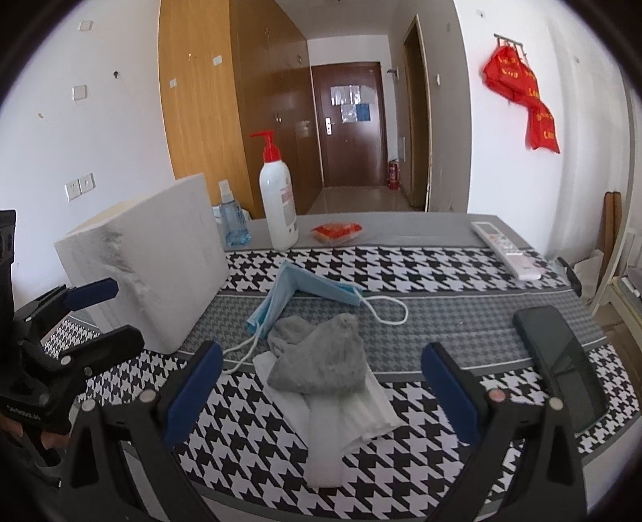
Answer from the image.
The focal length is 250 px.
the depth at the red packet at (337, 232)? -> 15.6 inches.
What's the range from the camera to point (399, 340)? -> 8.8 inches.
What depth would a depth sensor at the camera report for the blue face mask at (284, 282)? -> 10.9 inches.
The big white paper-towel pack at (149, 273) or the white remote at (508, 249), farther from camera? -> The white remote.
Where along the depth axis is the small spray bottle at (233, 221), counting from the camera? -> 16.8 inches.
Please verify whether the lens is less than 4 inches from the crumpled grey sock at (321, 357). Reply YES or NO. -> NO.
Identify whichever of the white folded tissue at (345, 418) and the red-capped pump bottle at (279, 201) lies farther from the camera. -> The red-capped pump bottle.
